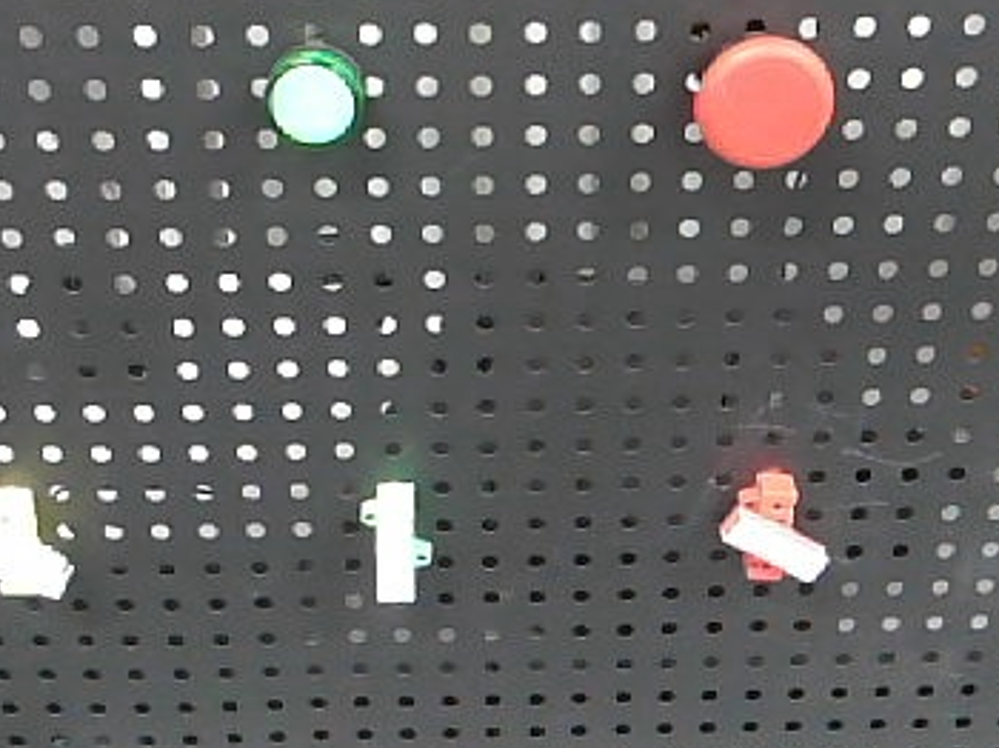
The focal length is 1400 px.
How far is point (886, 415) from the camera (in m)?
0.463
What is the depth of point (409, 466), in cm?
46.7
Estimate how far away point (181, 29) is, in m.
0.397
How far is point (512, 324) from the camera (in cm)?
44.5
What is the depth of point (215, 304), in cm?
43.6
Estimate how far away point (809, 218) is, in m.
0.429
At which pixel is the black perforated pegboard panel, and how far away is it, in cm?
(252, 218), 42.2 cm
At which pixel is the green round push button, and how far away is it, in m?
(315, 95), 0.394 m
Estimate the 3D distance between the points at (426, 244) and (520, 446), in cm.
7.9
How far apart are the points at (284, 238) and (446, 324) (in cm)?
5.7
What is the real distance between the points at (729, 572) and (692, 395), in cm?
7.5
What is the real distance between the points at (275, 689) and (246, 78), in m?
0.232
